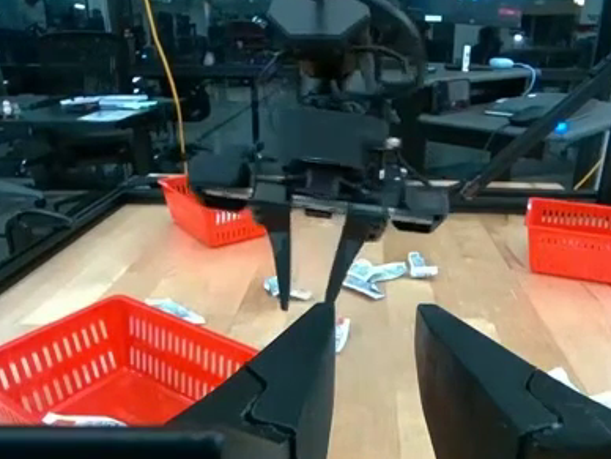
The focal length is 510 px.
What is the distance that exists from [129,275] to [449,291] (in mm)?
337

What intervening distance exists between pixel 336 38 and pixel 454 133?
859 mm

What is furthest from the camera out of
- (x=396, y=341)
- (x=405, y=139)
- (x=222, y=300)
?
(x=405, y=139)

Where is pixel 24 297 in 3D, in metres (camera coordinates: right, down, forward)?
(-0.274, 0.067, 0.511)

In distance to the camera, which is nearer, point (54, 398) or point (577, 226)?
point (54, 398)

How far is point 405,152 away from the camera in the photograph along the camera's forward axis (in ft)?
4.097

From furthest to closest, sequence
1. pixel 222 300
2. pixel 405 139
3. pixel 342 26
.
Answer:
pixel 405 139
pixel 222 300
pixel 342 26

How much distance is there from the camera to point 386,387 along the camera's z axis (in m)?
0.371

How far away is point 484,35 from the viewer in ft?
4.771

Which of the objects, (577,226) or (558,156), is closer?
(577,226)

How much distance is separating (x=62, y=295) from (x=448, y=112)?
94.3 cm

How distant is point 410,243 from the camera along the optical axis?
2.077 feet

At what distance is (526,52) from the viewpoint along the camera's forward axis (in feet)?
5.119

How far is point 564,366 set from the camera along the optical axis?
0.387 m

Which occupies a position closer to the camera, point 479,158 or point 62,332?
point 62,332

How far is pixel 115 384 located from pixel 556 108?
0.624 metres

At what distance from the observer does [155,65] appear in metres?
3.476

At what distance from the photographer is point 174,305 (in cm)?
48.5

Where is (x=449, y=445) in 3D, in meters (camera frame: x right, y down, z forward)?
(0.024, 0.035, 0.081)

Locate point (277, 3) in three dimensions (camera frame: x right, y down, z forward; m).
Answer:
(-0.018, -0.149, 0.341)

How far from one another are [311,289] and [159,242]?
0.229 m

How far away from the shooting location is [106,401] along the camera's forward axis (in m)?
0.355

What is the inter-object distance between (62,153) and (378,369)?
2.593 meters
